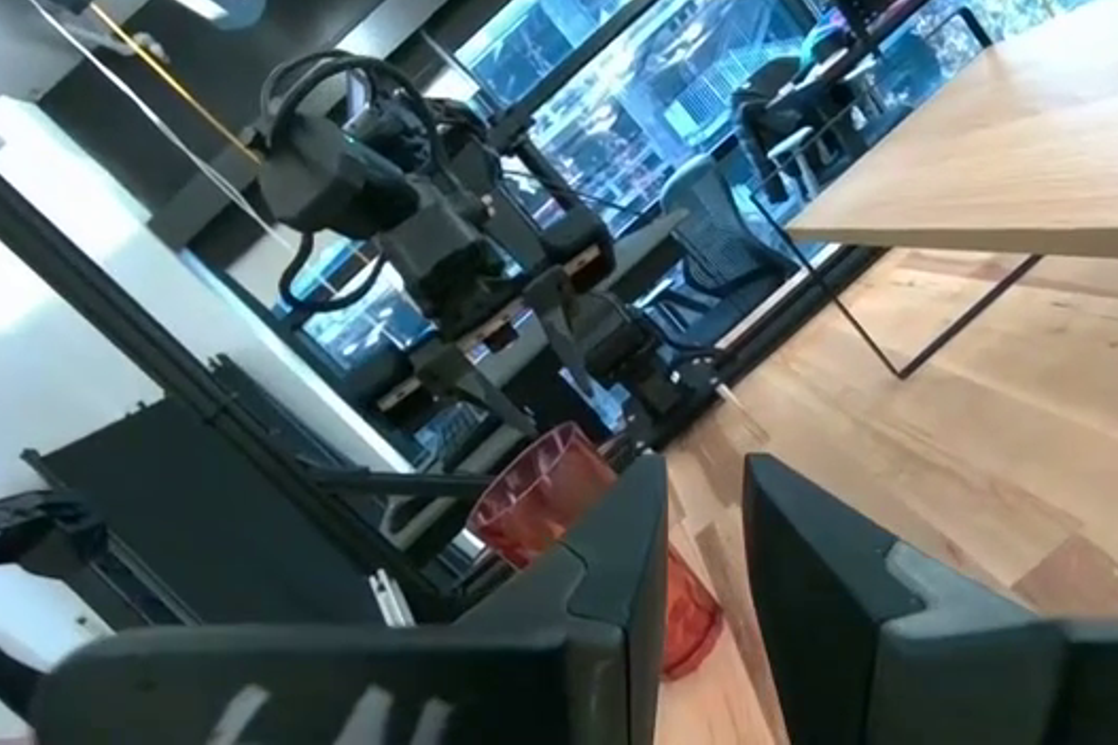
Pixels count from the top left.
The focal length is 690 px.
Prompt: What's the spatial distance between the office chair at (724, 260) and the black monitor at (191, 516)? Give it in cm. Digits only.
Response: 254.7

